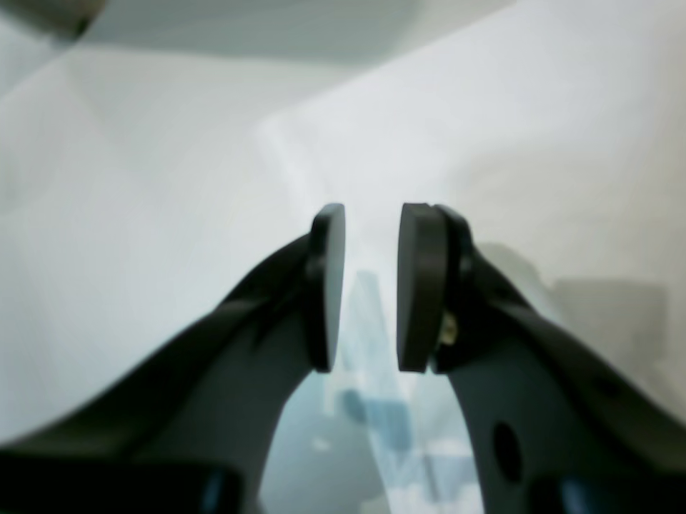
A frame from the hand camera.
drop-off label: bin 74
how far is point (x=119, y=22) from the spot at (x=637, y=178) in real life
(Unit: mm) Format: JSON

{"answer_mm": 277}

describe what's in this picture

A dark two-finger gripper with its jaws apart in front of a blurry, pale surface with some soft grey shadows.

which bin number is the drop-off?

The drop-off is bin 74.

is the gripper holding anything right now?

No, there's nothing between the fingers.

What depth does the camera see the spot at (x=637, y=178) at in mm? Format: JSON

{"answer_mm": 166}

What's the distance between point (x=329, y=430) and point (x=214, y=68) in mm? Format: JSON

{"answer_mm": 195}

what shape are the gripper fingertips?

flat, upright rectangular pads

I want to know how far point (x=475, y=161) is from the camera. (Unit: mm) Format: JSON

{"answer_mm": 182}

